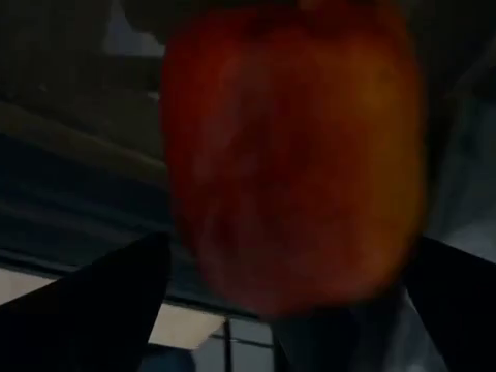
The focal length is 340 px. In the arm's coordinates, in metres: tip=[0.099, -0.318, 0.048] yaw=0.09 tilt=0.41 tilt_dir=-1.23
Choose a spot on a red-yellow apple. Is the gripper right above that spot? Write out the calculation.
Red-yellow apple: at (287, 155)
Where the gripper would land: (290, 247)
Gap right in the picture ≈ -0.004 m
Gap up in the picture ≈ 0.045 m
Picture right, in the arm's axes = (cos(yaw), sin(yaw)) = (cos(0.09), sin(0.09)) = (0.996, 0.090)
Picture up, in the arm's axes = (-sin(yaw), cos(yaw)) = (-0.090, 0.996)
Move = gap right * picture right + gap up * picture up = -0.004 * (0.996, 0.090) + 0.045 * (-0.090, 0.996) = (-0.008, 0.044) m
Goal = tip + move = (0.099, -0.318) + (-0.008, 0.044) = (0.091, -0.274) m
Distance to move = sqrt((-0.008)^2 + 0.044^2) = 0.045 m
Lined up (within 0.02 m)? 0.045 >= 0.02, so no
